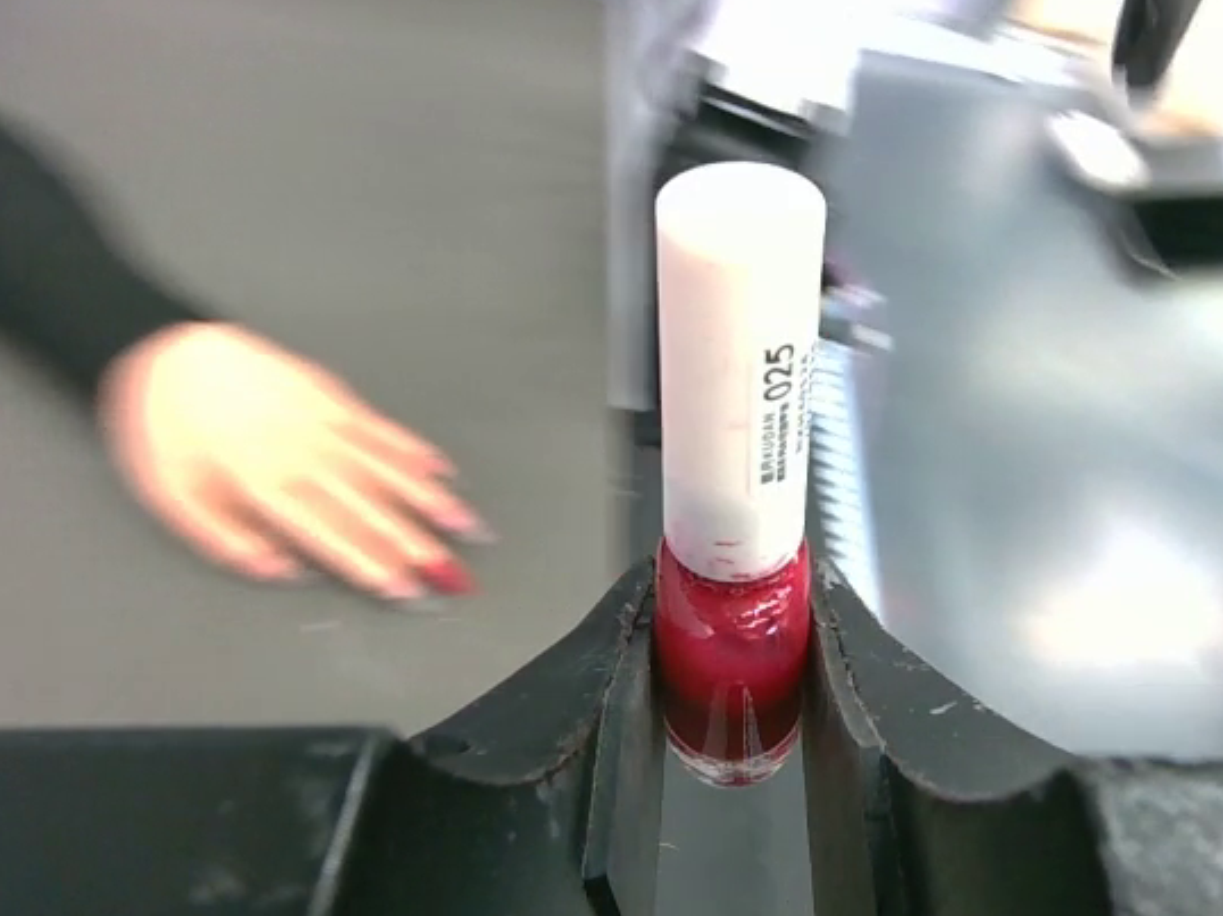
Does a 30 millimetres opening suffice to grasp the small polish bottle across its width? yes
